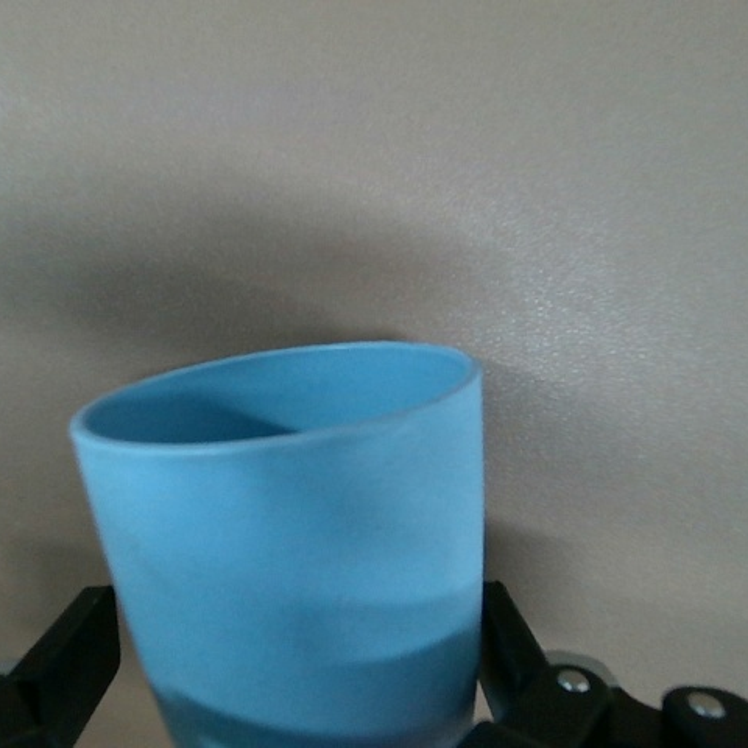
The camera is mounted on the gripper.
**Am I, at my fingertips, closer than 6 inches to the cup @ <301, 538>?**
Yes.

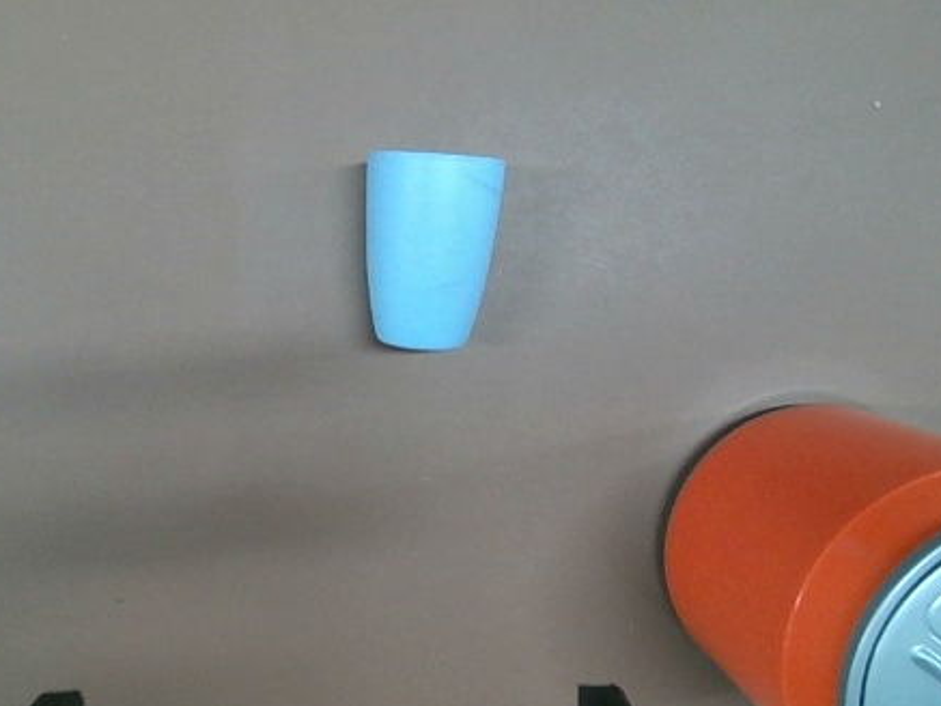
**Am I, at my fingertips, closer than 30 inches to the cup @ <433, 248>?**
Yes.

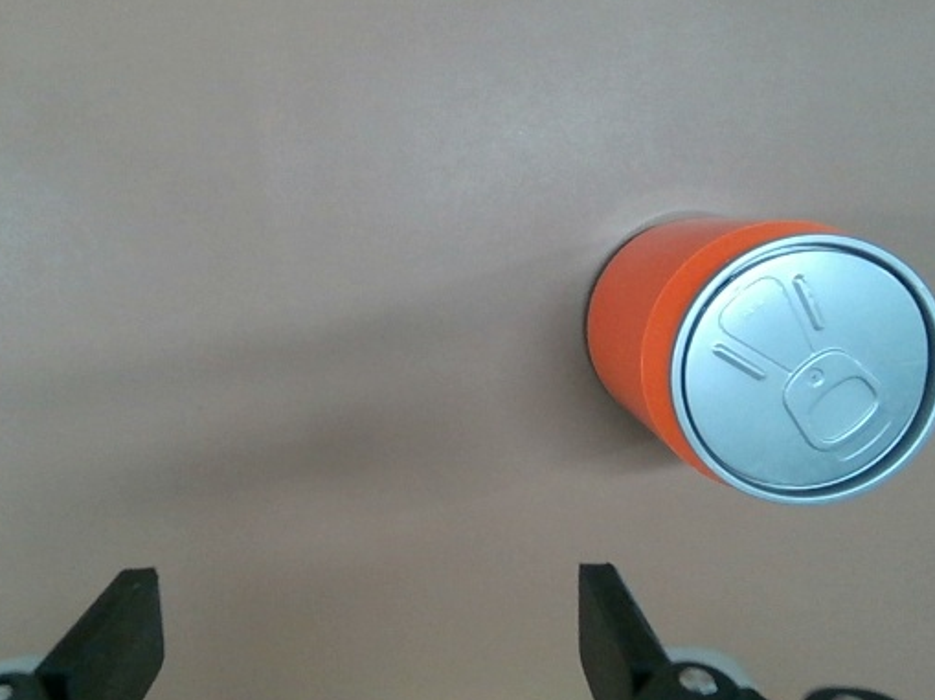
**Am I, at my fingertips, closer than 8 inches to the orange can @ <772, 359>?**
No.

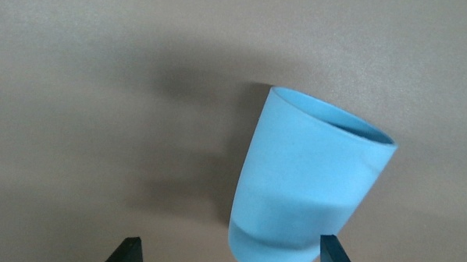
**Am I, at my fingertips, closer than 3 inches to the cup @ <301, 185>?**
Yes.

